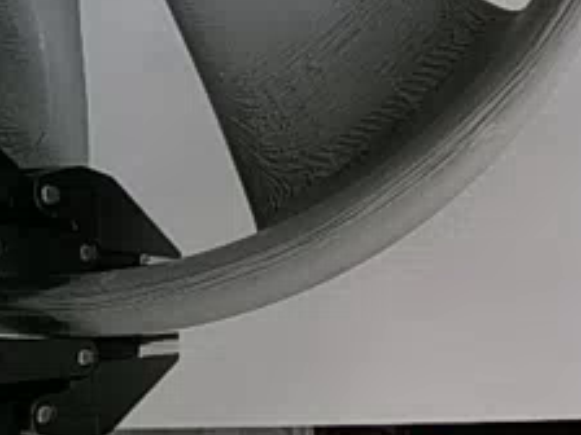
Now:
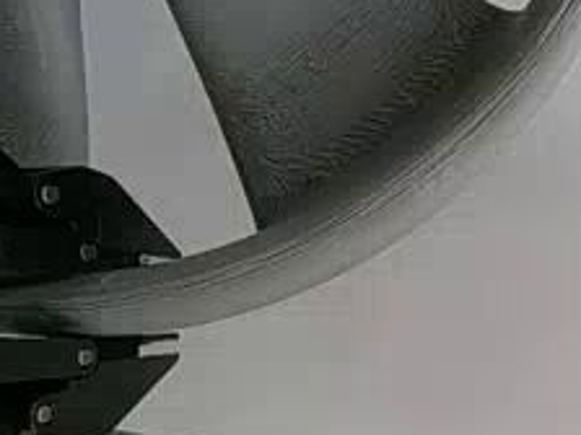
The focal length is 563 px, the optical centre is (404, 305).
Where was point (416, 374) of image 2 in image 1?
[550, 314]
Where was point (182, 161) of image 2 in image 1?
hidden
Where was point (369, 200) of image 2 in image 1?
moved
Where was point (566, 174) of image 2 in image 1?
out of view
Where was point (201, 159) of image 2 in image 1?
hidden
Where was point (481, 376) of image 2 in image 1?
out of view
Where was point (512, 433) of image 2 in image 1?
out of view
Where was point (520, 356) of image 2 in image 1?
out of view
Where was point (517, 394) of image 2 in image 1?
out of view
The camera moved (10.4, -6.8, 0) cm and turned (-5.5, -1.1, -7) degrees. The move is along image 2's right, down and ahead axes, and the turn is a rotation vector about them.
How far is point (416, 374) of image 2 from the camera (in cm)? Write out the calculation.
Same point in image 1: (550, 314)
Lens distortion: small
Corrected for the turn = (550, 314) rotated by (5.5, 1.1, 7) degrees = (563, 278)
Shift in x = 563 - 416 = 147 px
Pixels from centre = 563 - 404 = 159 px
Depth = (focal length * move right - pixels from centre * move ahead) / shift = (563 * 10.4 - 159 * 0) / 147 = (5855.2 - 0) / 147 = 5855.2 / 147 = 39.8 cm
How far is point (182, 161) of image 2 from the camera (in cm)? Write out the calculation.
Same point in image 1: hidden, so can't triangulate
Depth ~ 43.6 cm
